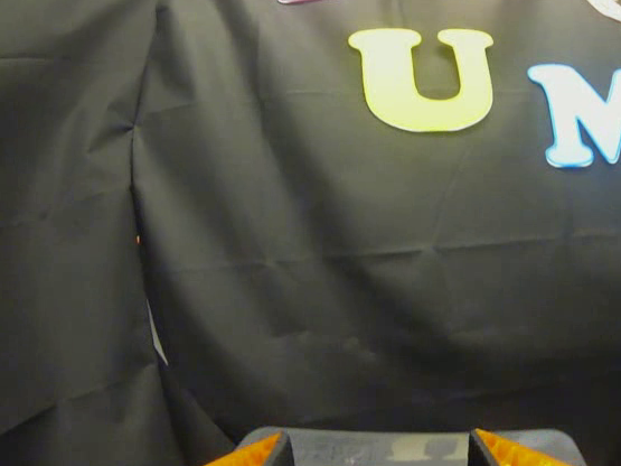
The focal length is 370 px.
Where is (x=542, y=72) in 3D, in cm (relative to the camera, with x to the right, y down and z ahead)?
(50.1, -46.5, 65.9)

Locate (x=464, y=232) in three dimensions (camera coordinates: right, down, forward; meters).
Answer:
(0.304, -0.007, 0.684)

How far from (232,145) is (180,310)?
38.1cm

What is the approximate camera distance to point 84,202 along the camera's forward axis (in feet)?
1.91

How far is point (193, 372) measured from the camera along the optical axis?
27.21 inches

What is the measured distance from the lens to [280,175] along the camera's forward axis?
2.362ft

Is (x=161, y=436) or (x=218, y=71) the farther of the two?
(x=218, y=71)

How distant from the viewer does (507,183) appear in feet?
2.23

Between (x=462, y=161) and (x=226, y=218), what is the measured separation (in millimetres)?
488

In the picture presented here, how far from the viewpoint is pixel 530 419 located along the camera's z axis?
0.64 meters

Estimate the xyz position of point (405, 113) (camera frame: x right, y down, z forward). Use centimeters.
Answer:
(18.5, -29.4, 72.0)

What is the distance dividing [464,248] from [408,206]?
147mm

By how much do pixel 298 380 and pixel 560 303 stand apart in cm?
59.1

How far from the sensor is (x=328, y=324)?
70.0 centimetres

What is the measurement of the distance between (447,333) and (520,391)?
257mm

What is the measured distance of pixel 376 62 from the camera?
0.72 metres

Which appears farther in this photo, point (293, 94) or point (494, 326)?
point (293, 94)

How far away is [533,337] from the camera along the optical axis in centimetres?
64.1

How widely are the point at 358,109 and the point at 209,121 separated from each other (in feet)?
1.00

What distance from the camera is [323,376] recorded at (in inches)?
27.28
